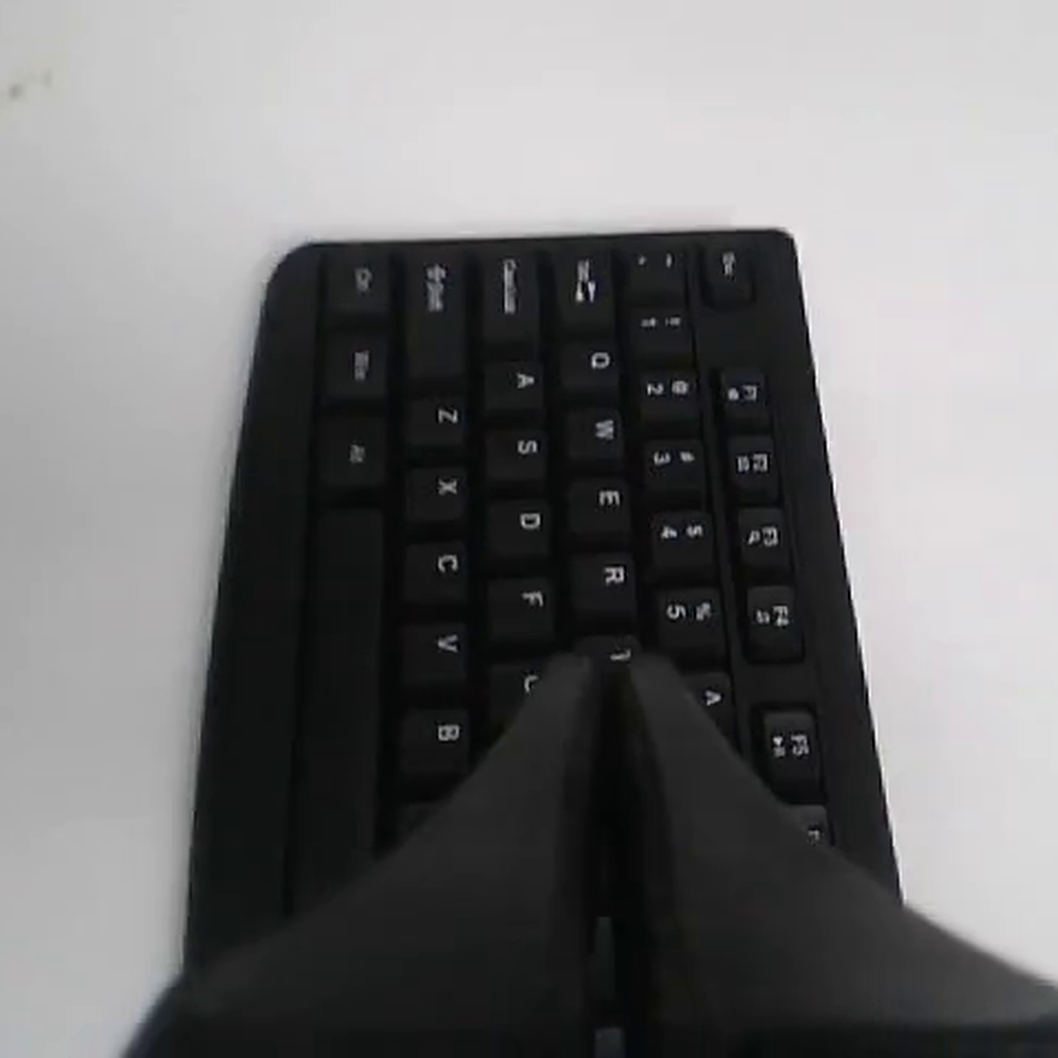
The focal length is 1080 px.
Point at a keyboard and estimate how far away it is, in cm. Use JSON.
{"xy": [523, 450], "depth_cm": 25.9}
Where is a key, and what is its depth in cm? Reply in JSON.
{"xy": [774, 627], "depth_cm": 24.3}
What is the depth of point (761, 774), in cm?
23.1
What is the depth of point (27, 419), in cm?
27.7
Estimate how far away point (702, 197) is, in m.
0.322
